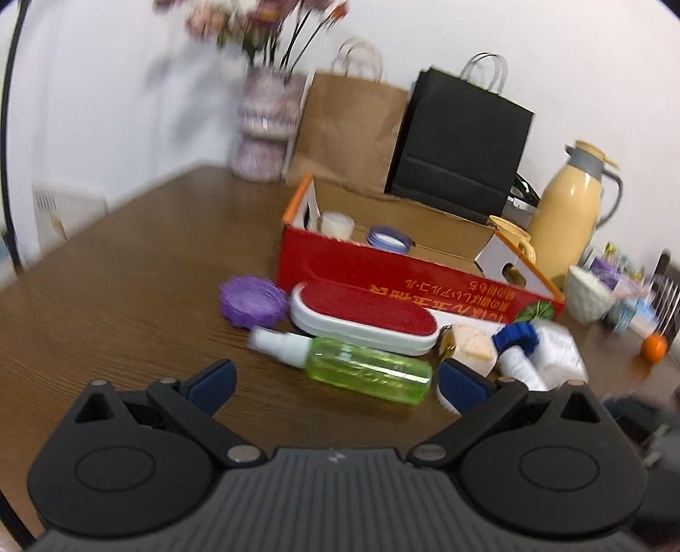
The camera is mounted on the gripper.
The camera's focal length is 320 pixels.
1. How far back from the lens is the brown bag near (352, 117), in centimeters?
58.5 cm
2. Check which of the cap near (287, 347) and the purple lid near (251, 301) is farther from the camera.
the purple lid
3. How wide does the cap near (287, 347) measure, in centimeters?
1.9 cm
